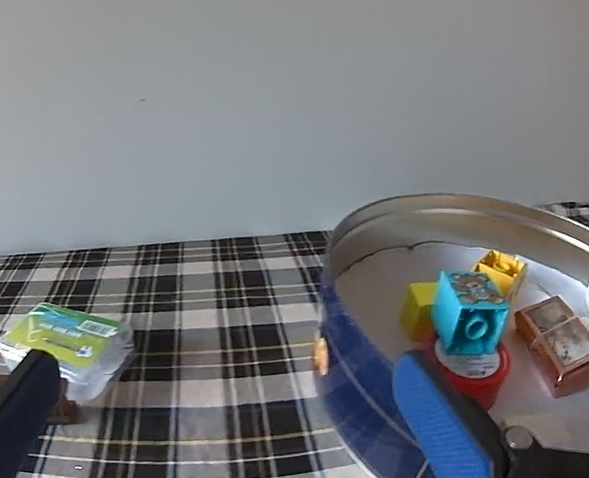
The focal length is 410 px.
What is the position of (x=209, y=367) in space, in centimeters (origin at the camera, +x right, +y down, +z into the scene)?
(-4.9, 7.8, 23.0)

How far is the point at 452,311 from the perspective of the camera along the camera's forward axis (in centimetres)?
20.1

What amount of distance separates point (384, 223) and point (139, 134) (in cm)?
22.2

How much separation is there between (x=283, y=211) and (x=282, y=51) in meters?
0.15

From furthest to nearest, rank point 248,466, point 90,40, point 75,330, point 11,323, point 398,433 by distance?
point 90,40, point 11,323, point 75,330, point 248,466, point 398,433

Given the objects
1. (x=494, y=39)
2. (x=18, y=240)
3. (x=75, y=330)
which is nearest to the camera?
(x=75, y=330)

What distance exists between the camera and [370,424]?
161 mm

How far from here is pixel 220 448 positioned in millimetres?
178

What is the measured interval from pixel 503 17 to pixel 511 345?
348 mm

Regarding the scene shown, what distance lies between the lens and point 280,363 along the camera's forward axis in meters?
0.24

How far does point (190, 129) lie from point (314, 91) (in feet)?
0.39

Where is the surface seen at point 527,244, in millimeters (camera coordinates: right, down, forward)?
(216, 5, 325)

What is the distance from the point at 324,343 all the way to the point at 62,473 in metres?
0.15

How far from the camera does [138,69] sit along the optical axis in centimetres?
30.4

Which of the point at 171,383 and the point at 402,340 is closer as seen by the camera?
the point at 171,383

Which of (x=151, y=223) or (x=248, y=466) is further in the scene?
(x=151, y=223)

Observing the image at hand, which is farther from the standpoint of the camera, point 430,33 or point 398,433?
point 430,33

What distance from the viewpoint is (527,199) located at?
0.48 metres

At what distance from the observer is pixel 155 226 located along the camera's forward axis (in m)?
0.36

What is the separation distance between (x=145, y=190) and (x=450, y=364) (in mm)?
290

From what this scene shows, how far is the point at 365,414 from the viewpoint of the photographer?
6.43 inches

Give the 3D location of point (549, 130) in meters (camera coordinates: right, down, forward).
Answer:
(0.342, -0.139, 0.439)

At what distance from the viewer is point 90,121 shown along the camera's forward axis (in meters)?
0.31
